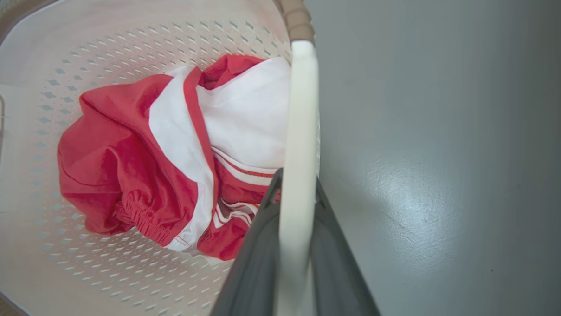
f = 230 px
> Estimate depth: the spot at pixel (149, 168). I need it in centimetres. Round it.
20 cm or so.
> Estimate depth: the spot at pixel (146, 158). I need it in centimetres. Round it.
20 cm or so.
> Estimate depth: the spot at pixel (538, 163). I need it in centimetres. Round it.
19 cm or so.
> Estimate depth: the spot at pixel (129, 148). I need it in centimetres. Round it.
19 cm or so.
